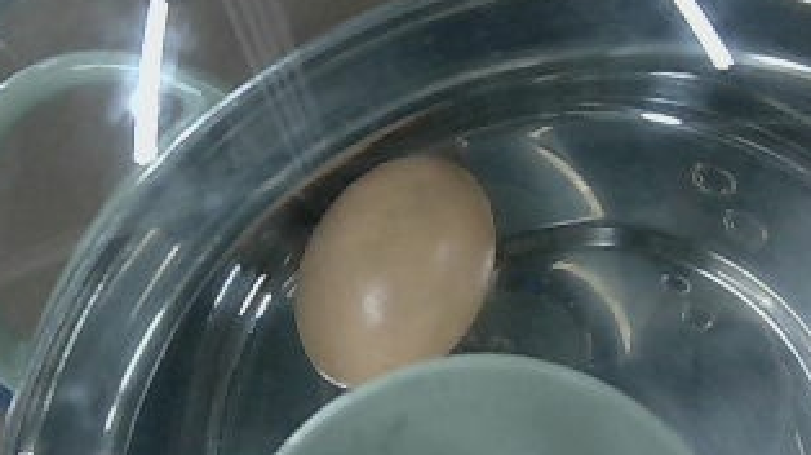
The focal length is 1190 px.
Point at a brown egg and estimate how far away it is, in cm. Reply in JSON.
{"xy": [401, 254], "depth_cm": 26.8}
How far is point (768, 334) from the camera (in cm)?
27.8
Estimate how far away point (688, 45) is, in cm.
23.4
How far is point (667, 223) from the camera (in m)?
0.276
